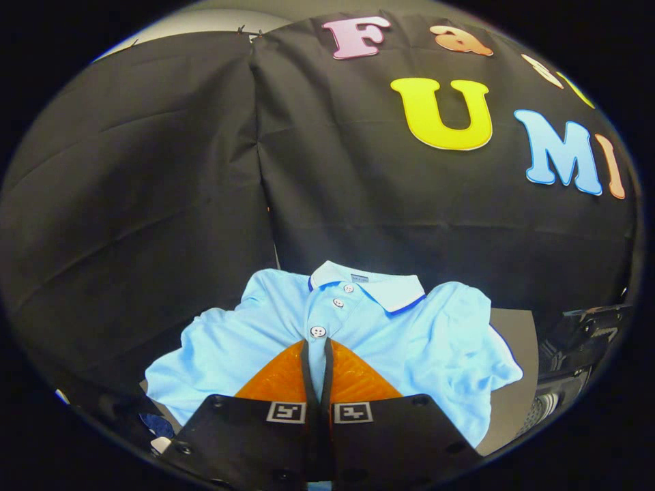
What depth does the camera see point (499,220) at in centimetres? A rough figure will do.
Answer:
about 57cm
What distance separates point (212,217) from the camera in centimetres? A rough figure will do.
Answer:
about 60cm
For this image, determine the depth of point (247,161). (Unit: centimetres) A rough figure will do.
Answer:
about 66cm
